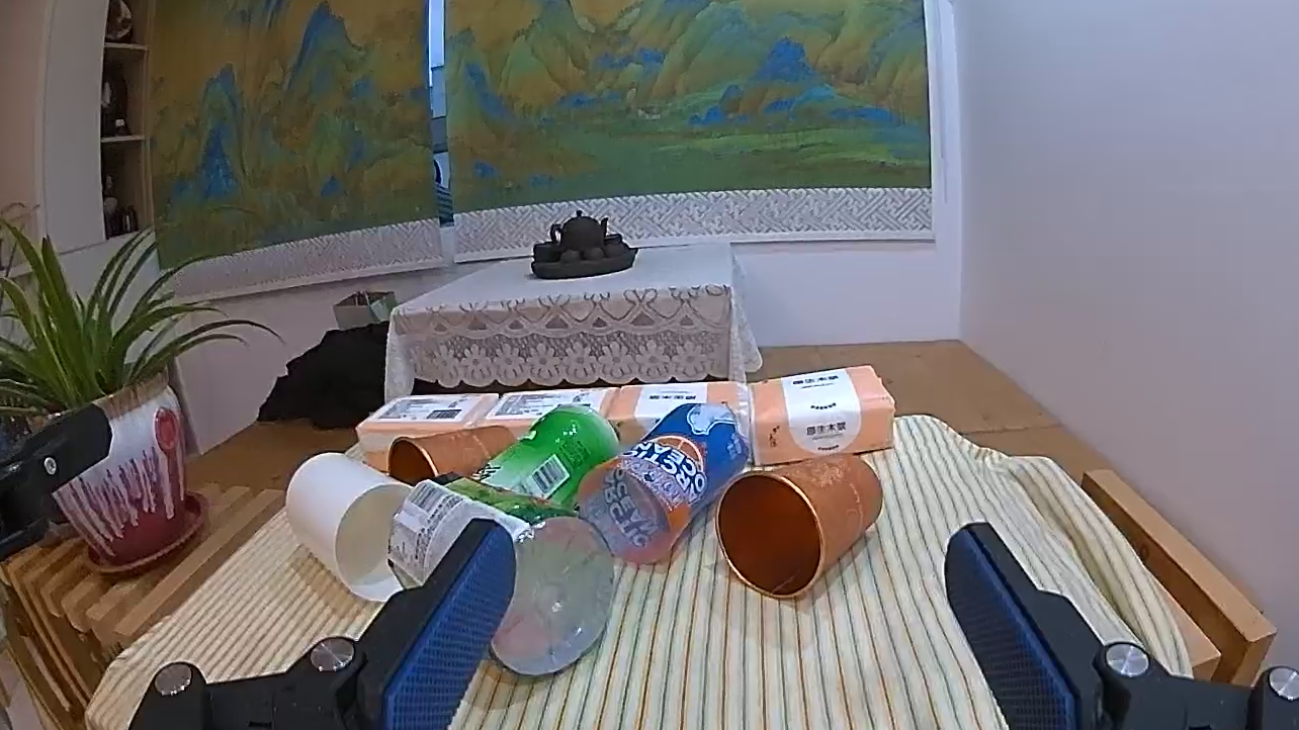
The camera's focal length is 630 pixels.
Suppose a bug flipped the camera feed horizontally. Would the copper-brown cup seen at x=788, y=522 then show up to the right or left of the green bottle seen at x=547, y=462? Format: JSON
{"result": "left"}
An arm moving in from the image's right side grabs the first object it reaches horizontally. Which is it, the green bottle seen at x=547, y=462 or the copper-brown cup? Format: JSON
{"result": "the copper-brown cup"}
